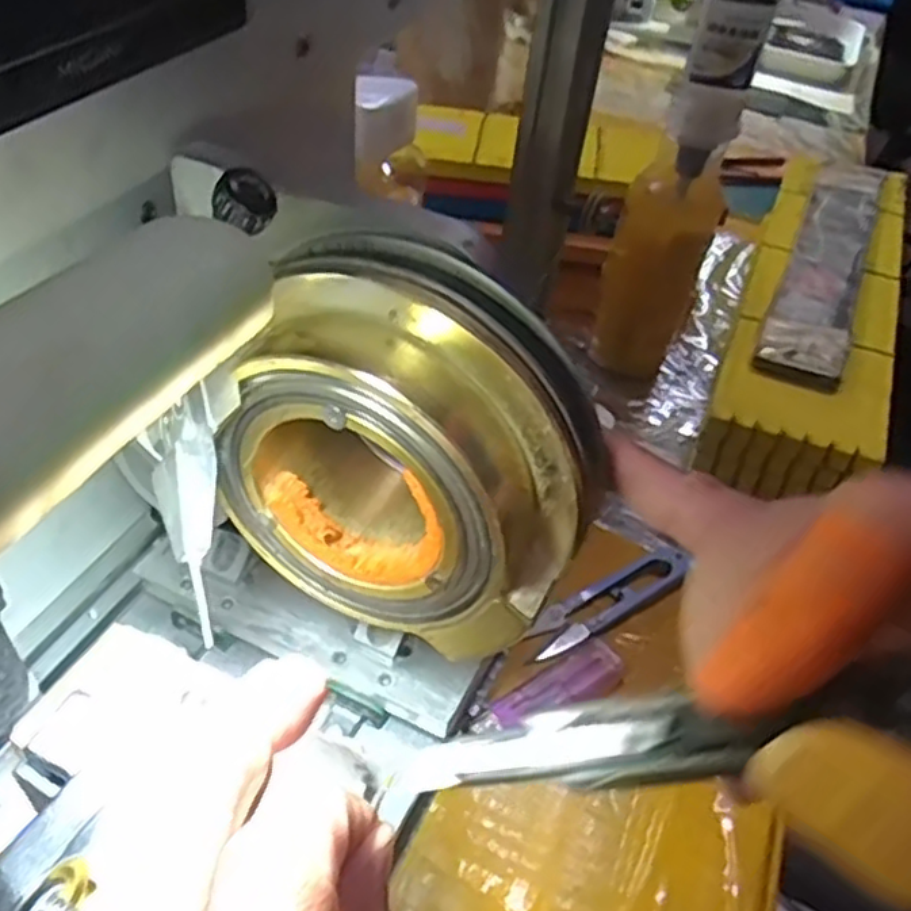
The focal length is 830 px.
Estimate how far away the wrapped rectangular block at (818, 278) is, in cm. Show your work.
Edges: (859, 167), (792, 381)
Physical span ≈ 13.8 cm
Span in the image = √((859 − 792)² + (381 − 167)²) = 224 px
Depth = focal length × physical span ÷ span in the image = 830 × 13.8 ÷ 224 = 51.1 cm
